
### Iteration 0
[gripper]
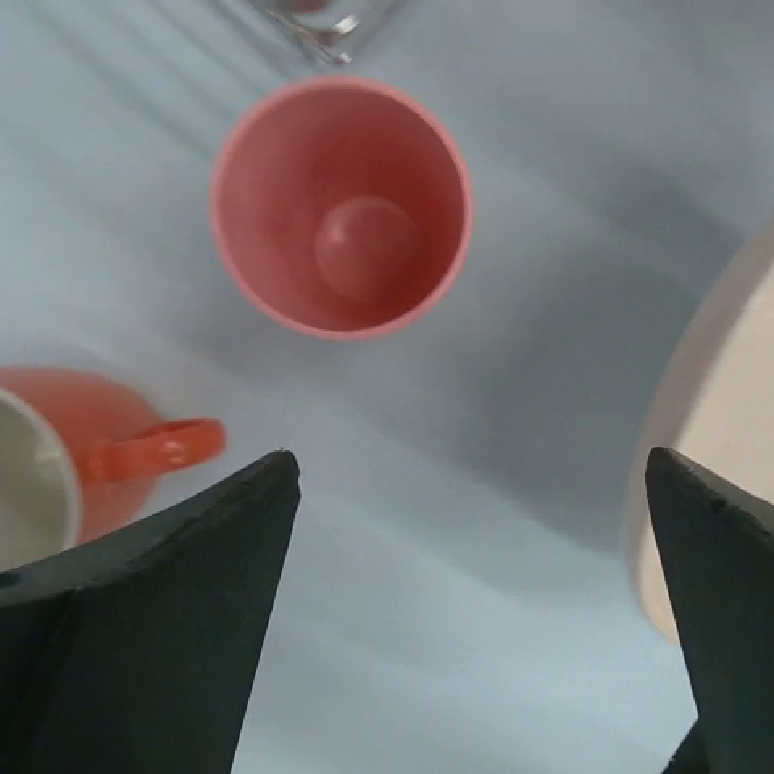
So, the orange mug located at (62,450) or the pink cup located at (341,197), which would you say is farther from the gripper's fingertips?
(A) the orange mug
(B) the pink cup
B

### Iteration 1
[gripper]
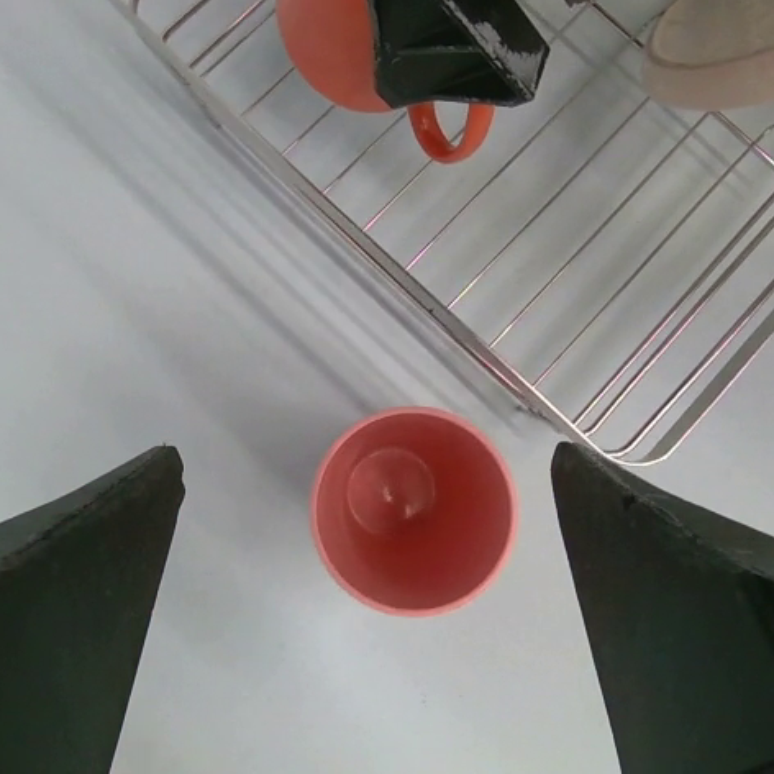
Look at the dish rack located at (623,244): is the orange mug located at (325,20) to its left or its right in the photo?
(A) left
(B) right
A
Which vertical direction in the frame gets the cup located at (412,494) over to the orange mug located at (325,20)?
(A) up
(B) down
A
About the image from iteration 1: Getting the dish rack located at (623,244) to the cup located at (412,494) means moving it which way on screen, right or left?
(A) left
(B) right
A
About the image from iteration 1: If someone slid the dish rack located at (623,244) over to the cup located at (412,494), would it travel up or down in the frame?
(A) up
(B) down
B
